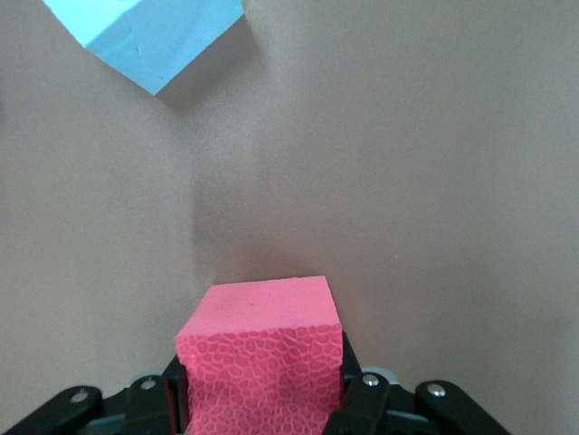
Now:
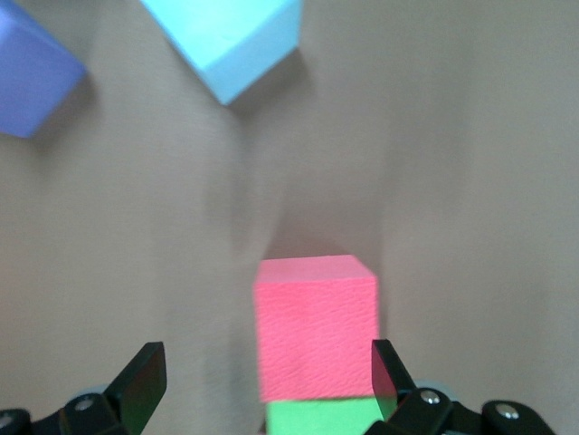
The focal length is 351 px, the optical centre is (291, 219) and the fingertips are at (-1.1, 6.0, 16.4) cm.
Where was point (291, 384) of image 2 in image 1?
out of view
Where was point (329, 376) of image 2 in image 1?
out of view
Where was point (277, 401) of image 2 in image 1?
out of view
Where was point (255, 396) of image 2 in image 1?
out of view
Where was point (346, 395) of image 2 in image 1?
out of view
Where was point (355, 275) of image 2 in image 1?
[316, 318]
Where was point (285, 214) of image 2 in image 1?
[238, 230]
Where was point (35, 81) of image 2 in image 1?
out of view
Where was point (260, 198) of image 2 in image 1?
[206, 209]
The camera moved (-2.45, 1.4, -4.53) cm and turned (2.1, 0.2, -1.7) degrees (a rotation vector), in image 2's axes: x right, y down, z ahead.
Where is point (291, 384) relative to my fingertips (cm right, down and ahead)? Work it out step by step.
Match in image 1: out of view, so can't triangulate
Estimated depth: about 17.1 cm
Right of the camera = (x - centre x) * depth / focal length = (291 - 291) * 17.1 / 351 = 0.0 cm
Down from the camera = (y - centre y) * depth / focal length = (384 - 219) * 17.1 / 351 = 8.0 cm
Offset = (right, down, depth) - fingertips = (0.0, 8.0, 17.1) - (-1.1, 6.0, 16.4) = (1.1, 2.0, 0.7) cm
Between the fingers? no
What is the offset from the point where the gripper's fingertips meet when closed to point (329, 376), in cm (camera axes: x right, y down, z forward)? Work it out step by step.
Match in image 1: out of view, so can't triangulate
Estimated depth: about 17.1 cm
Right of the camera = (x - centre x) * depth / focal length = (329 - 291) * 17.1 / 351 = 1.9 cm
Down from the camera = (y - centre y) * depth / focal length = (376 - 219) * 17.1 / 351 = 7.6 cm
Offset = (right, down, depth) - fingertips = (1.9, 7.6, 17.1) - (-1.1, 6.0, 16.4) = (3.0, 1.6, 0.7) cm
Between the fingers? no
